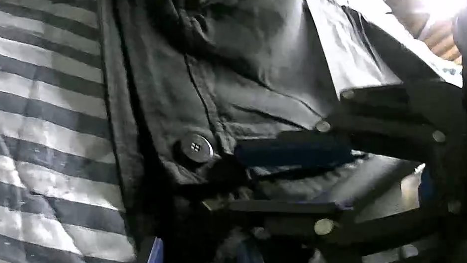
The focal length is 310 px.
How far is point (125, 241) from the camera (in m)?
0.14
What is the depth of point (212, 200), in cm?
16.3
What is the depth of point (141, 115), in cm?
17.3
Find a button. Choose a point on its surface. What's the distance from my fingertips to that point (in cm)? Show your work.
Where the fingertips would meet: at (200, 246), depth ≈ 13.1 cm
Button: at (195, 146), depth ≈ 17.0 cm
Ahead = object depth − fingertip depth = 17.0 − 13.1 = 3.9 cm
Right of the fingertips ≈ -0.3 cm
Down from the fingertips ≈ -4.5 cm
Straight-line distance = √(ahead² + right² + down²) = √(3.9² + (-0.3)² + (-4.5)²) = 6.0 cm
